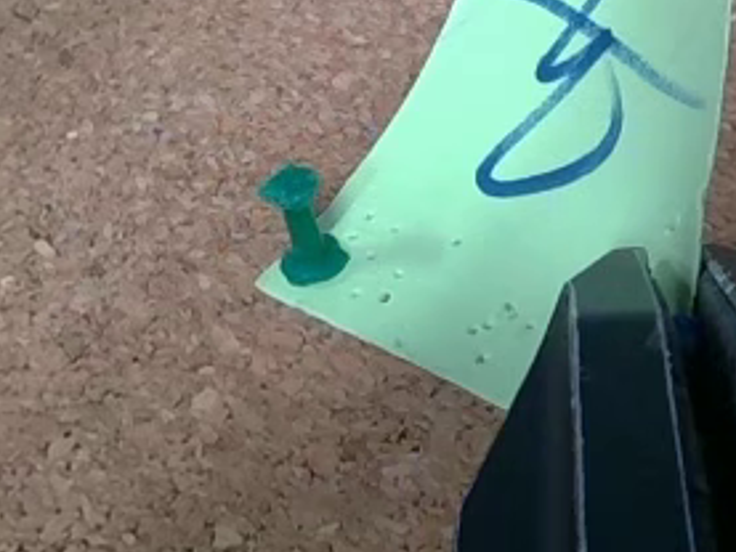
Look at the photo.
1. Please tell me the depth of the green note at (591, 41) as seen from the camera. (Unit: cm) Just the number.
12.3
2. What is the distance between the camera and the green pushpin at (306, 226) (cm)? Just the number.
11.6
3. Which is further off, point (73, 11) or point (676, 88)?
point (73, 11)
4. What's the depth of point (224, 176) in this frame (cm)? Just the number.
13.4
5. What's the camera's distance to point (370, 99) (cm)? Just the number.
13.9
